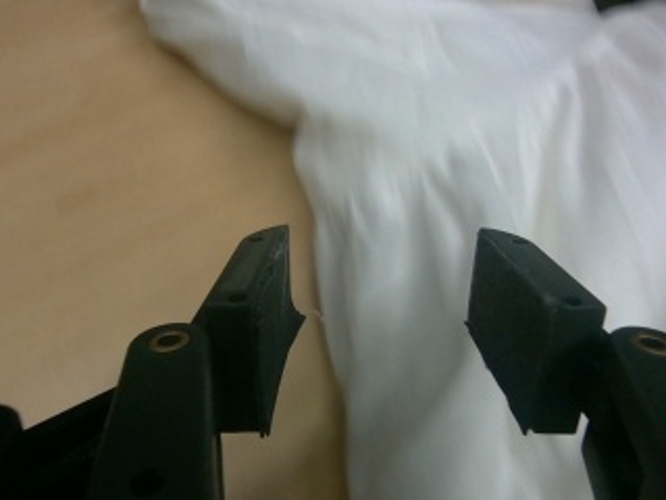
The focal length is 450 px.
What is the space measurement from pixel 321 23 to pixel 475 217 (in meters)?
0.148

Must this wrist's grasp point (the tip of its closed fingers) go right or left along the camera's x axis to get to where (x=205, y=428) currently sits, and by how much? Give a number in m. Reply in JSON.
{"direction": "left", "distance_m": 0.027}

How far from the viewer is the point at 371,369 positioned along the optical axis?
145 mm

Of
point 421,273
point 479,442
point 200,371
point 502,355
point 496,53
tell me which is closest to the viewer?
point 200,371

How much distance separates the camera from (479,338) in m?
0.100

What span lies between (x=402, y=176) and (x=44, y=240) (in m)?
0.141

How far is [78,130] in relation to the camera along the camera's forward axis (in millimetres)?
201

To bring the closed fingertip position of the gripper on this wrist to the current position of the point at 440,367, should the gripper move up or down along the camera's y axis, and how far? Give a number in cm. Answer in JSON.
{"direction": "down", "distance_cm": 3.6}

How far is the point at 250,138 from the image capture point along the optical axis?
0.657ft

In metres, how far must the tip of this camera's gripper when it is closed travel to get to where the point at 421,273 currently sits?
0.057

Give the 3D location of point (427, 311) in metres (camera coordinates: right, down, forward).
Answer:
(0.033, 0.021, 0.156)

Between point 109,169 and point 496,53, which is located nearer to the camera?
point 109,169

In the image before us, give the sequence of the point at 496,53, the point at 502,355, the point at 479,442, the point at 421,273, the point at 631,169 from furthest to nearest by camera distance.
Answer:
the point at 496,53, the point at 631,169, the point at 421,273, the point at 479,442, the point at 502,355

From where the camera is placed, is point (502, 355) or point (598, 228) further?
point (598, 228)

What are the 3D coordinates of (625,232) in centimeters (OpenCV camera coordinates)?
(11.7, -0.7, 17.8)

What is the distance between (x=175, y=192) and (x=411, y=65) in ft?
0.439

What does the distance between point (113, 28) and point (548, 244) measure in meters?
0.243

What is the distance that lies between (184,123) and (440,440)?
0.167m

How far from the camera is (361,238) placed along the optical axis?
17.1 centimetres

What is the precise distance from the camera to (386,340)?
0.493 ft

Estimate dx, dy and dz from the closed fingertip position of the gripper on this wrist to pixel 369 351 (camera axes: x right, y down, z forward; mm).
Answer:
(0, 31, 37)

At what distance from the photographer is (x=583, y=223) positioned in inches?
7.04

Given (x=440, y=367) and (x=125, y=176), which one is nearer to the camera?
(x=440, y=367)

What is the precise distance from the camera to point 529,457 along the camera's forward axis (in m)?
0.132

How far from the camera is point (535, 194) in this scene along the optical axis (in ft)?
0.610

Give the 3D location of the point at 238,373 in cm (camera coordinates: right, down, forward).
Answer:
(-1.6, 2.1, 7.6)

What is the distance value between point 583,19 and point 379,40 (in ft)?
0.409
